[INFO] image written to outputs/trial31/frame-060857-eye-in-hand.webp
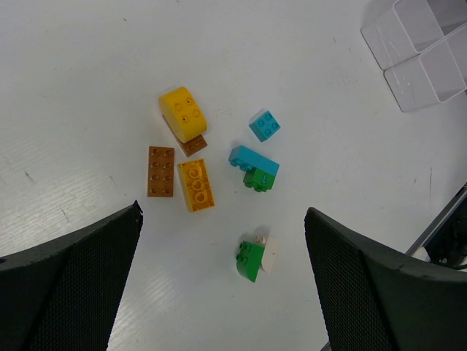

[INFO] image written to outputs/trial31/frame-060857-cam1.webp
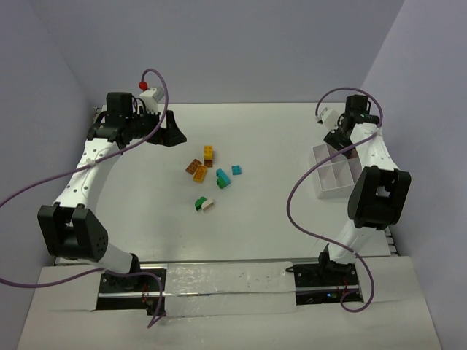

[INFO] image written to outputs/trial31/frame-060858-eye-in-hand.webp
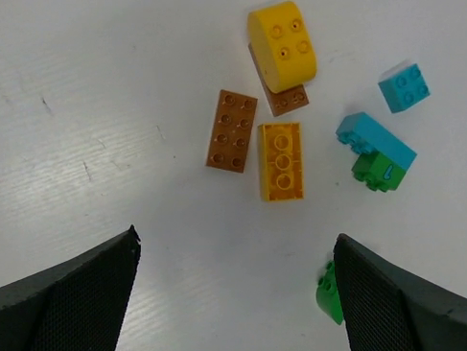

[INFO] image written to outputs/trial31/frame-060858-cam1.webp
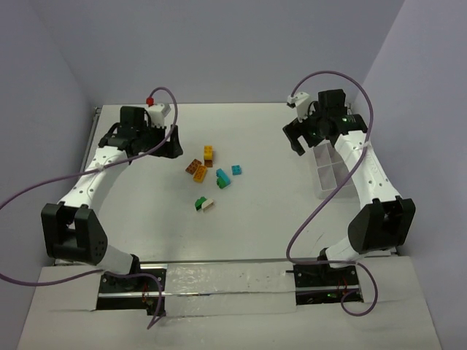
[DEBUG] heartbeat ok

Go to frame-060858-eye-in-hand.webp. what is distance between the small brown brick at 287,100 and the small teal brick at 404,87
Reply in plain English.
The direct distance between the small brown brick at 287,100 and the small teal brick at 404,87 works out to 4.1 inches.
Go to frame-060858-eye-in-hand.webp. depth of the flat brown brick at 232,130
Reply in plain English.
From where the picture was taken, the flat brown brick at 232,130 is about 12.2 inches away.
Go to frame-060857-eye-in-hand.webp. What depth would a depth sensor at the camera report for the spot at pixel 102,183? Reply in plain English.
Measured from the camera, the spot at pixel 102,183 is 13.4 inches away.
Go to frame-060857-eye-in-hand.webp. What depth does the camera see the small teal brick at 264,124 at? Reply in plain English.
The distance from the camera to the small teal brick at 264,124 is 16.0 inches.
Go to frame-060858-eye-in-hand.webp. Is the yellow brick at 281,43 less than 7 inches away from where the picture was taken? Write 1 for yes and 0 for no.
0
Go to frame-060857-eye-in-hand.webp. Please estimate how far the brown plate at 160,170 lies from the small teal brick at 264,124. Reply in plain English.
A straight line from the brown plate at 160,170 to the small teal brick at 264,124 would be 6.2 inches long.
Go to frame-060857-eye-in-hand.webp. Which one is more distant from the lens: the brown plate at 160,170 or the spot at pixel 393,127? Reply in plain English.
Comparing the brown plate at 160,170 with the spot at pixel 393,127, the object at greater depth is the spot at pixel 393,127.
